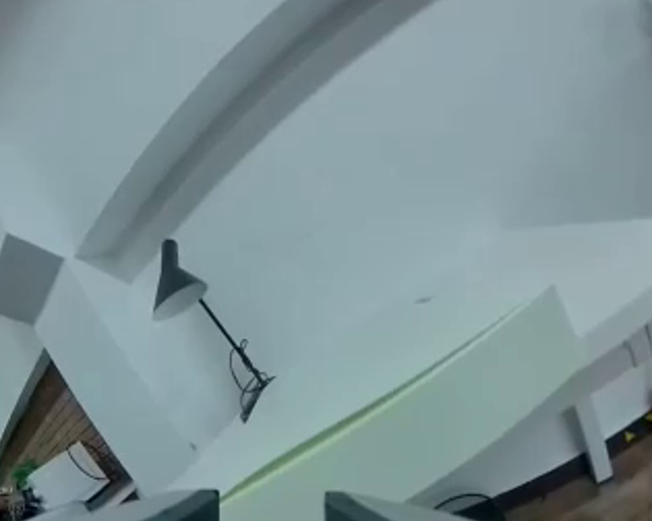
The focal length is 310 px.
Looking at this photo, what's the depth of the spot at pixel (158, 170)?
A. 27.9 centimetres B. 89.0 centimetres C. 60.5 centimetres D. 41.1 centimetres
B
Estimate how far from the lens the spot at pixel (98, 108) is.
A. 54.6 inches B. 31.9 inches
B
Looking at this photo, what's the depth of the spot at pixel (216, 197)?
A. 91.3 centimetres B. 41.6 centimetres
A
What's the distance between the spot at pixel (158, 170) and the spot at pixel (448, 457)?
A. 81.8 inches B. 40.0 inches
B
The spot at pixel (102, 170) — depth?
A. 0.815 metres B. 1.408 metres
A
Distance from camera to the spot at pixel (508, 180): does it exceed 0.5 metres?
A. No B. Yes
B
